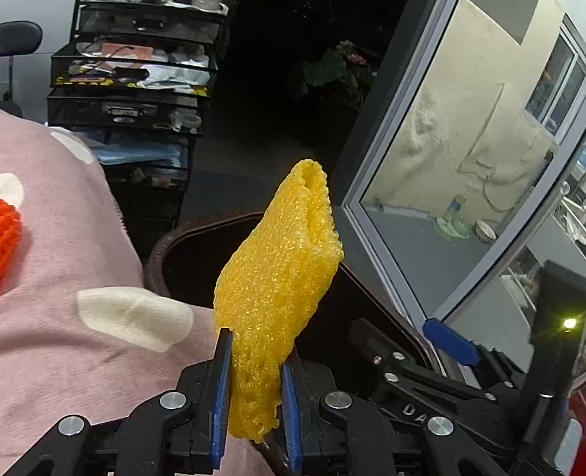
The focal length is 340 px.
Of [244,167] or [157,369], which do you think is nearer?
[157,369]

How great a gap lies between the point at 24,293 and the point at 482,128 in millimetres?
2067

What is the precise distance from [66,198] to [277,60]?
3.172 metres

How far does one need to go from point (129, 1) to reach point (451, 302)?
51.08 inches

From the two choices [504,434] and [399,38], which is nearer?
[504,434]

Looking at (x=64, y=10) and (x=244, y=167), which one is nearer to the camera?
(x=64, y=10)

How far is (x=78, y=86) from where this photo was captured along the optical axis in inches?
18.97

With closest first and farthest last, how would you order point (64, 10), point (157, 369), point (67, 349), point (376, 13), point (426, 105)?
point (67, 349)
point (157, 369)
point (64, 10)
point (426, 105)
point (376, 13)

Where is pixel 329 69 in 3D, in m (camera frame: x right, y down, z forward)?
(0.243, -1.032, 1.865)

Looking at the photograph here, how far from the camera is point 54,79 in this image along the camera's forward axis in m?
0.463

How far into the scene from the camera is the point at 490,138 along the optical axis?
1.709 meters

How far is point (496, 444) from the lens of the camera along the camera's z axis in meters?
0.103

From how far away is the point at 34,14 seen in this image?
708 mm

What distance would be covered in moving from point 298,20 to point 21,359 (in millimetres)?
3309

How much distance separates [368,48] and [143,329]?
8.799 ft

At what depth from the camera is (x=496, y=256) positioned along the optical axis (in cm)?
93.6

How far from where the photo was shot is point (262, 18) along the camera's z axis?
2.657 metres

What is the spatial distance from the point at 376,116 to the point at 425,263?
2.488ft

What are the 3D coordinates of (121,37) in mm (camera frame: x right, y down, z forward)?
(-350, -437, 549)

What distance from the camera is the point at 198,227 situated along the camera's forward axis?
33.6 centimetres

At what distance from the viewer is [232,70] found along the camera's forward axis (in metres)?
3.016

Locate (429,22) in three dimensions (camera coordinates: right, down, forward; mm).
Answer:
(620, -937, 1143)

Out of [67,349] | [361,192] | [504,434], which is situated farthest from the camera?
[361,192]
